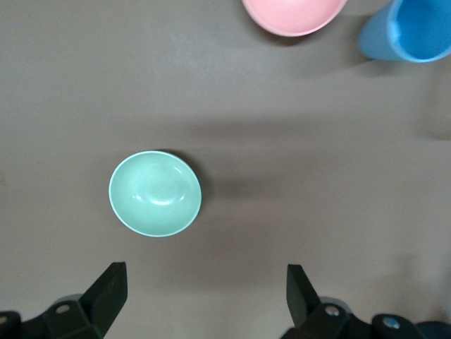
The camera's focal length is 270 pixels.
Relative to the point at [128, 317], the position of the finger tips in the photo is higher.
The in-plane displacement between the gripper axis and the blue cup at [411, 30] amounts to 0.255 meters to the right and 0.221 meters up.
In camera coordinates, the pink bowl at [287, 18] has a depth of 0.366 meters.
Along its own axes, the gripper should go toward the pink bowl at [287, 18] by 0.094 meters to the right and 0.240 meters up.
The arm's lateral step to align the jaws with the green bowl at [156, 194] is 0.105 meters to the left.
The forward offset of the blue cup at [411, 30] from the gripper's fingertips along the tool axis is 0.217 meters.
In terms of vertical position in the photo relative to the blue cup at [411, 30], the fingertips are further down.
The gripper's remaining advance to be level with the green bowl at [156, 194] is 0.291 meters.
